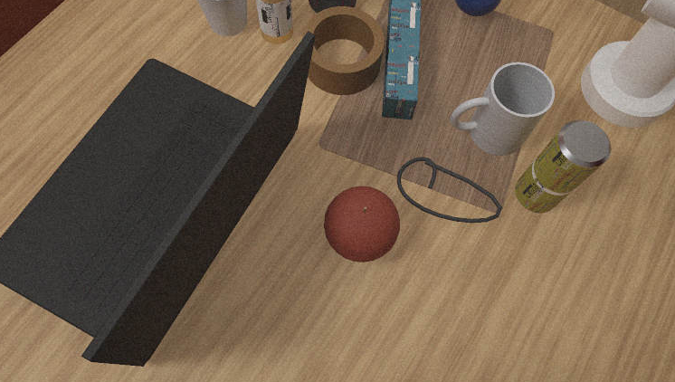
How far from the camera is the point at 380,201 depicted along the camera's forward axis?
0.555 m

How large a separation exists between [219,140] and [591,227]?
0.456 metres

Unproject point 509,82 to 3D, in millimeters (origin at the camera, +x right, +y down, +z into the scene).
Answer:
(206, -129, 635)

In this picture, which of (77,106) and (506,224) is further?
(77,106)

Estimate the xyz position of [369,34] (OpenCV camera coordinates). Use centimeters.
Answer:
(4.1, -19.9, 68.2)

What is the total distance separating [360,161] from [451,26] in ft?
0.804

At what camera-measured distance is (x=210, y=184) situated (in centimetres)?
41.7

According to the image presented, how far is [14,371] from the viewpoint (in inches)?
21.58

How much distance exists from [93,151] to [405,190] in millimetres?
370

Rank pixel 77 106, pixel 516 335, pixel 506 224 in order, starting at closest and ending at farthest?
1. pixel 516 335
2. pixel 506 224
3. pixel 77 106

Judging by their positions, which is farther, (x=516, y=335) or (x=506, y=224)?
(x=506, y=224)

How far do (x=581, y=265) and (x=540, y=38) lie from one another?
322 mm

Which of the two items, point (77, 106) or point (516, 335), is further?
point (77, 106)

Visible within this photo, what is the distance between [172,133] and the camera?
0.645 metres

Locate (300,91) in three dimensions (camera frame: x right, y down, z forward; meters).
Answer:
(-0.037, -0.102, 0.551)

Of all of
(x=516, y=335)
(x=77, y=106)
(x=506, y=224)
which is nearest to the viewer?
(x=516, y=335)

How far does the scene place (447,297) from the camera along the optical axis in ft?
1.935

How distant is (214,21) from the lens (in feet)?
2.255

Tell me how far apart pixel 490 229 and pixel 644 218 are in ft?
0.625

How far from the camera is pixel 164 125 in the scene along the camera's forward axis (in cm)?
65.0

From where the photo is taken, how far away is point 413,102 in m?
0.639

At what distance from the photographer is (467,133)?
0.671 m

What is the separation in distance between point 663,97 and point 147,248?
64.7 centimetres
